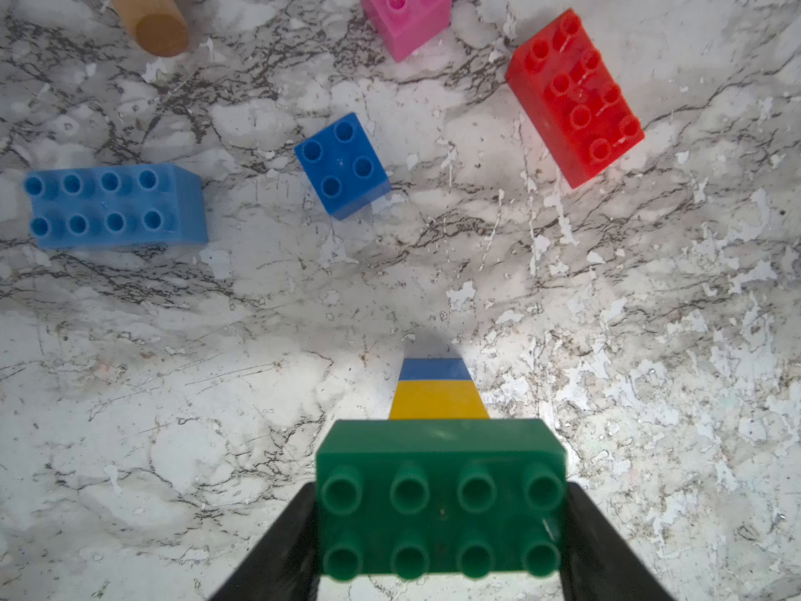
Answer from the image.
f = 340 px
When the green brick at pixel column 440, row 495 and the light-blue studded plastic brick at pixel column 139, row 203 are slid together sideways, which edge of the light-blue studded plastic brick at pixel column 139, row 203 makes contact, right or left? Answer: right
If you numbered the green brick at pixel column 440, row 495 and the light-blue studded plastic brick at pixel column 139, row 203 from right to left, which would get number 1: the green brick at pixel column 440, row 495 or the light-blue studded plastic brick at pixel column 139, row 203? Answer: the green brick
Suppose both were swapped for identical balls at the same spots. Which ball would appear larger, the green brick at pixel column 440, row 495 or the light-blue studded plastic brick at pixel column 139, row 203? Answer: the green brick
